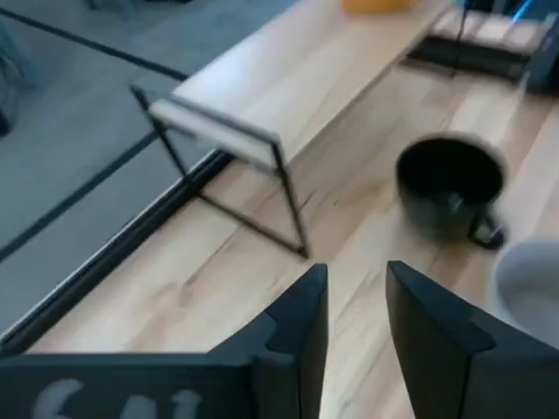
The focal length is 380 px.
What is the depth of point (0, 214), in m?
1.84
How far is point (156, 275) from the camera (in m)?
0.46
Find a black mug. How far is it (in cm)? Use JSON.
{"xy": [450, 170], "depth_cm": 44.2}
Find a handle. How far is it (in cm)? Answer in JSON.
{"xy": [494, 240], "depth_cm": 37.4}
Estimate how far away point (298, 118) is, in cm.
37.1
